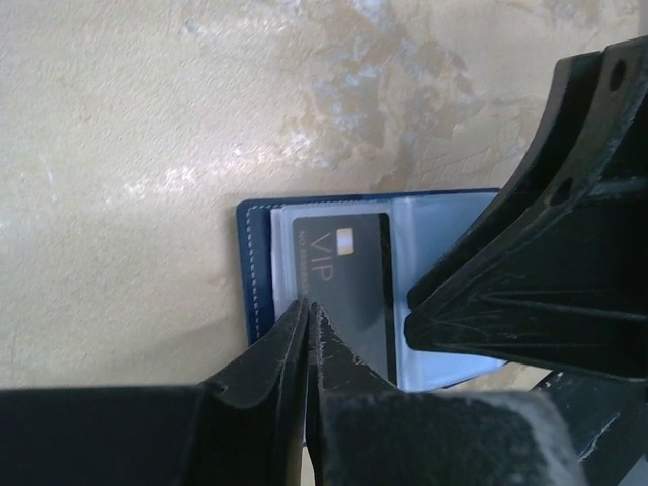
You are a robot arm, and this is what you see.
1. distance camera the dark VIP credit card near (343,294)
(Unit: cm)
17.0
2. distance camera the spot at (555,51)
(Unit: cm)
25.7
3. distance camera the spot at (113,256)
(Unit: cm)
13.7
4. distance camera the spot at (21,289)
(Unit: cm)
12.4
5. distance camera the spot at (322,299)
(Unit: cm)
16.4
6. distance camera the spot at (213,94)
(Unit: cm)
15.2
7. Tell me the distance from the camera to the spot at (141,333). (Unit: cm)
14.1
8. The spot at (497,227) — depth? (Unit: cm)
16.0
